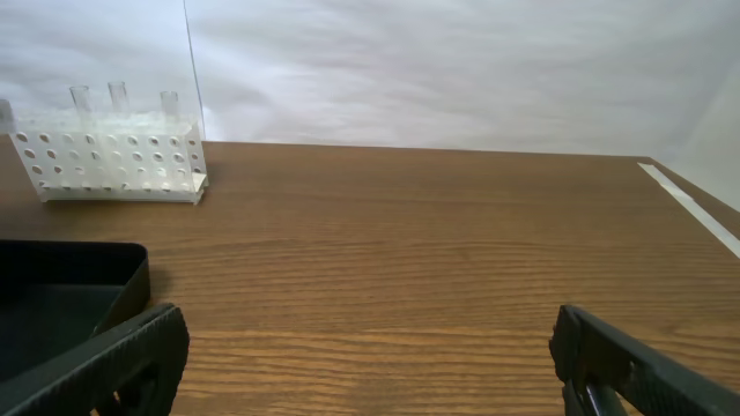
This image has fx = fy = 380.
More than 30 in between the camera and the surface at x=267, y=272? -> No
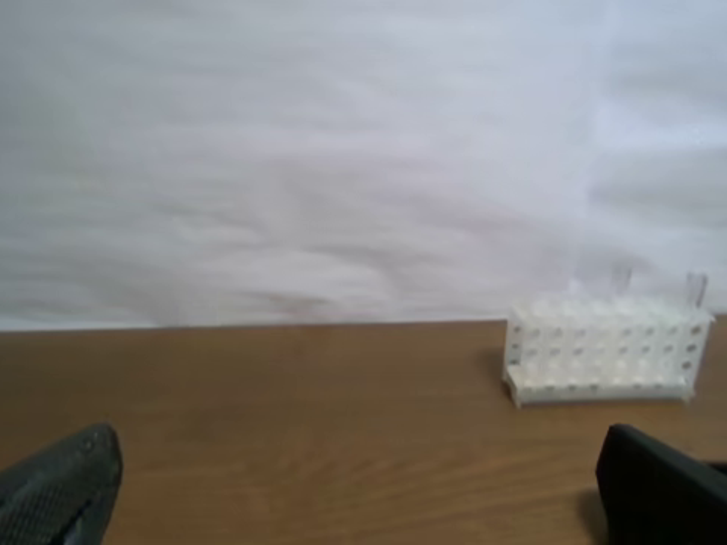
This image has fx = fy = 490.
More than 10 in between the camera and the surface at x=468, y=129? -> Yes
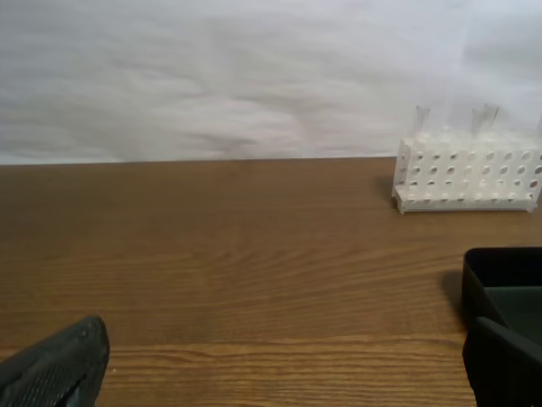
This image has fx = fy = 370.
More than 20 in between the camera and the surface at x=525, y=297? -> No
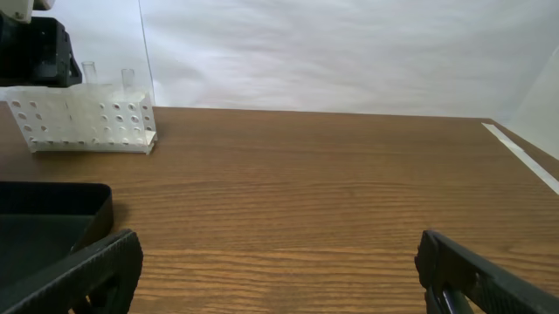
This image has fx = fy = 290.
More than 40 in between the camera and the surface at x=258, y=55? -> No
